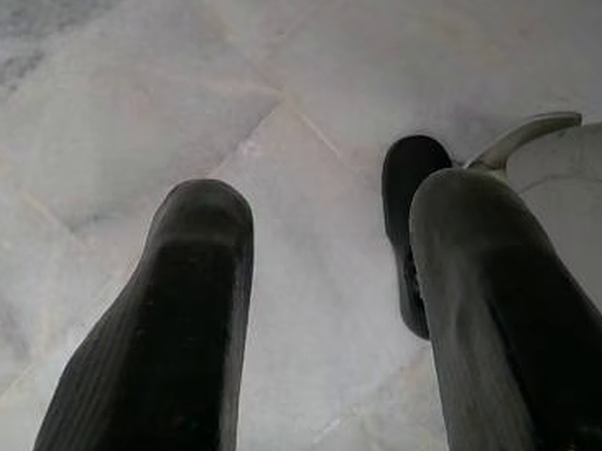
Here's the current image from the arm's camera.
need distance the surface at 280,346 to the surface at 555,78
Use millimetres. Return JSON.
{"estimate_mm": 361}

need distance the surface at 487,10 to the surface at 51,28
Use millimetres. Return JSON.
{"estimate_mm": 412}

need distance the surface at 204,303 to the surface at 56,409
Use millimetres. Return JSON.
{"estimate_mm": 17}

